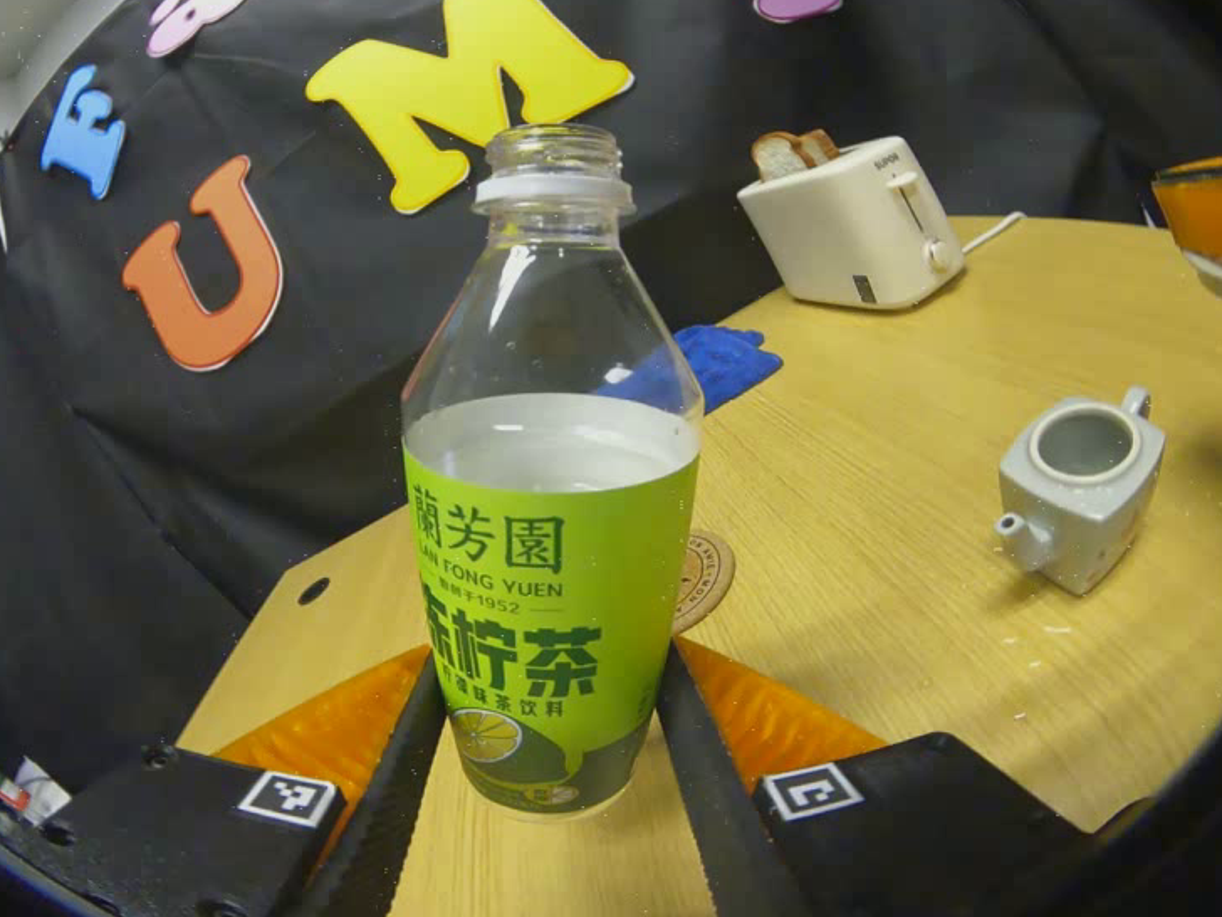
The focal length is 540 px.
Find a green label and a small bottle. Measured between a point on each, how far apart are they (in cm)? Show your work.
Green label: at (548, 566), depth: about 8.8 cm
Small bottle: at (554, 390), depth: about 8.7 cm
Offset in the image plane: about 3.3 cm
Depth offset = 8.8 - 8.7 = 0.1 cm
Straight-line distance = sqrt(offset in the image plane^2 + depth offset^2) = sqrt(3.3^2 + 0.1^2) = 3.3 cm
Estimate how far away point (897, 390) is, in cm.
31.7
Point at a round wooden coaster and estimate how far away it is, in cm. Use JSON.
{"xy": [704, 578], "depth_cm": 27.0}
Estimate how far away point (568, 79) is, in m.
0.485
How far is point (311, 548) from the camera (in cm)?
76.4
